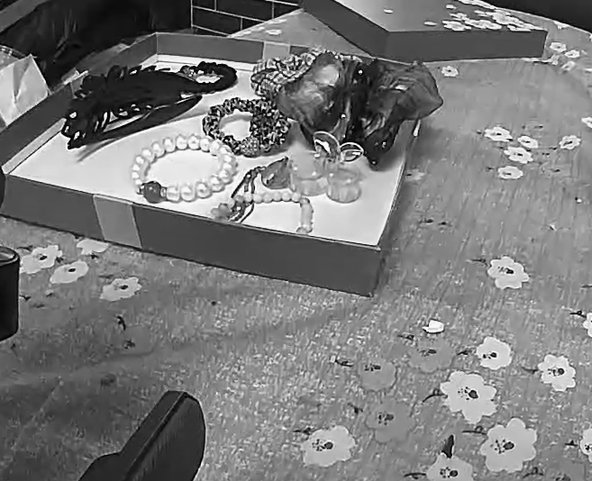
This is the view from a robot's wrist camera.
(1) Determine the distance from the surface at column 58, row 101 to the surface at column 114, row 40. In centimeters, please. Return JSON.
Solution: {"answer_cm": 89.5}
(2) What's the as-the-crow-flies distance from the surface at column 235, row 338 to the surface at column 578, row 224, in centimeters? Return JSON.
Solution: {"answer_cm": 22.4}
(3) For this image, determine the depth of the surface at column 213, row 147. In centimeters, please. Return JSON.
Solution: {"answer_cm": 35.6}
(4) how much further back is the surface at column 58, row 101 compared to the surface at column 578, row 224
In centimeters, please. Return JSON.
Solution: {"answer_cm": 7.1}
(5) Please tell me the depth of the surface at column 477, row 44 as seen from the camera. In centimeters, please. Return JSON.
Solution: {"answer_cm": 57.0}
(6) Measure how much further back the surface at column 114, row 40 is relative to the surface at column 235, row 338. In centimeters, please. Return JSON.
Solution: {"answer_cm": 93.6}
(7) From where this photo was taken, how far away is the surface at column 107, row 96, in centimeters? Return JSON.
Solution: {"answer_cm": 37.1}
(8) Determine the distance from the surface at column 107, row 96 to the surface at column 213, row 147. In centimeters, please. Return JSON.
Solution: {"answer_cm": 9.3}
